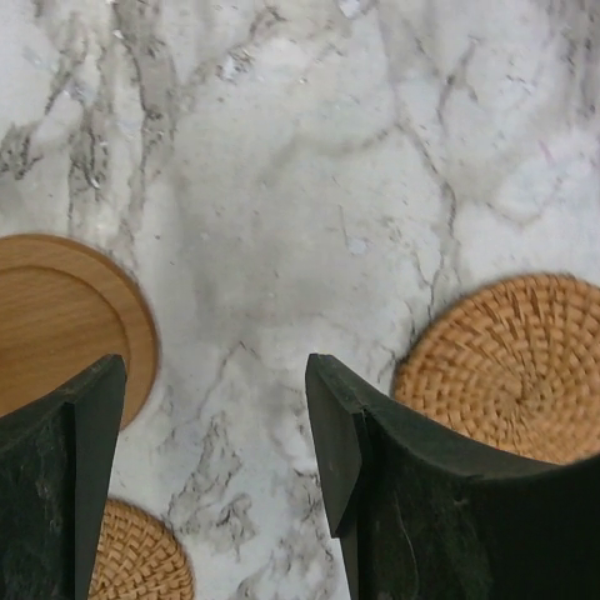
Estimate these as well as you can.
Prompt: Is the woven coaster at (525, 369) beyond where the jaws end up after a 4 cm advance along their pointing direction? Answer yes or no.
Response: No.

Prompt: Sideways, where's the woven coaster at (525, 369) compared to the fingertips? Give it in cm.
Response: It's 12.4 cm right.

